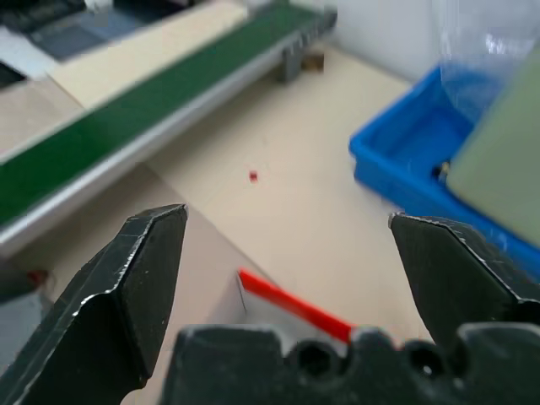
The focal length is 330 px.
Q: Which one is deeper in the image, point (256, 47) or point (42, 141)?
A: Point (256, 47).
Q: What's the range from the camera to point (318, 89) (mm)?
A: About 494 mm.
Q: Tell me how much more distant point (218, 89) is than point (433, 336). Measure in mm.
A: About 321 mm.
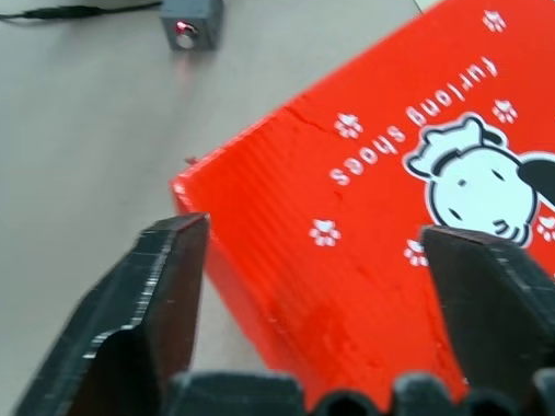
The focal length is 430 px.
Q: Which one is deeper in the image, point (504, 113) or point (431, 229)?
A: Point (504, 113).
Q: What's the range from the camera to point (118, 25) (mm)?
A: About 365 mm.
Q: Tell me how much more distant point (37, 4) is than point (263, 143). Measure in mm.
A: About 210 mm.
